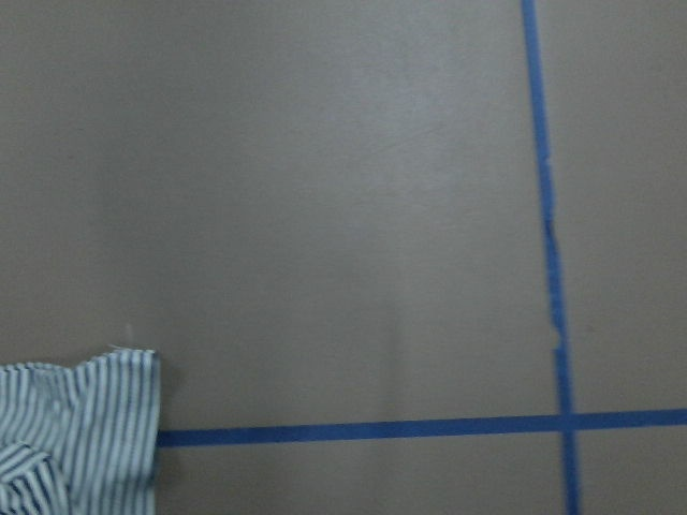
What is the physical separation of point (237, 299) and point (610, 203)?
0.854ft

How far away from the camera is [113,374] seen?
0.30 m

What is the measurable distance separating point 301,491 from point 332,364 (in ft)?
0.25

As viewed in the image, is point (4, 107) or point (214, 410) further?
point (4, 107)

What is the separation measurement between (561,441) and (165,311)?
26.2 centimetres

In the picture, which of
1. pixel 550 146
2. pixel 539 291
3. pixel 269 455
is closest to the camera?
pixel 269 455

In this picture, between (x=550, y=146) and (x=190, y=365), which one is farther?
(x=550, y=146)

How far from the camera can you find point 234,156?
0.34 metres

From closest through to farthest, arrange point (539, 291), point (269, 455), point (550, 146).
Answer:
point (269, 455)
point (539, 291)
point (550, 146)

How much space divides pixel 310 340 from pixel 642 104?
29.0 cm

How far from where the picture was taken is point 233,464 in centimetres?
30.0

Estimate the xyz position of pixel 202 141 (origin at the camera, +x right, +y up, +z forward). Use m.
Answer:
(-0.098, 0.079, 0.343)

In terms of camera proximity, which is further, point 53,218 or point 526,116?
point 526,116

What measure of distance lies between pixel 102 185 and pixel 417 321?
22.9cm

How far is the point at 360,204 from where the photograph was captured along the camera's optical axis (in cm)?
33.6

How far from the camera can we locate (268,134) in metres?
0.34

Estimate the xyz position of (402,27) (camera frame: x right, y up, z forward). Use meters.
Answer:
(0.042, 0.168, 0.365)

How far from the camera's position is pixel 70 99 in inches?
13.65

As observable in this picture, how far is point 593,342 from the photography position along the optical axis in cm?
32.1

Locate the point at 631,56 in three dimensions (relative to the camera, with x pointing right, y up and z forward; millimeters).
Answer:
(212, 147, 365)

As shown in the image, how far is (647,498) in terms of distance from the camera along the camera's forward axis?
30.2 cm

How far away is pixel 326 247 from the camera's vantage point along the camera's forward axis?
0.33m

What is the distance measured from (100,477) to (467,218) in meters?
0.28
